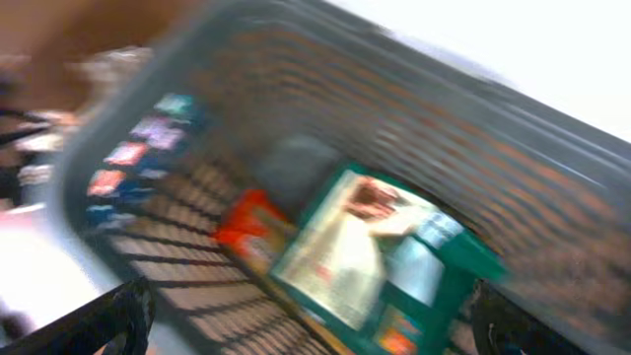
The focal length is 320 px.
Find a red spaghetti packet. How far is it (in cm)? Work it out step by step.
Pixel: (108, 178)
Edges: (90, 183), (119, 183)
Apparent size = 119 - 90 = 29 px
True size ≈ 2.6 cm
Depth = focal length × true size / apparent size = 320 × 2.6 / 29 = 28.7 cm
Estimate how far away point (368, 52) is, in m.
0.289
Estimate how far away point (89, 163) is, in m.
0.287
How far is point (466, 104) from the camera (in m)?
0.259
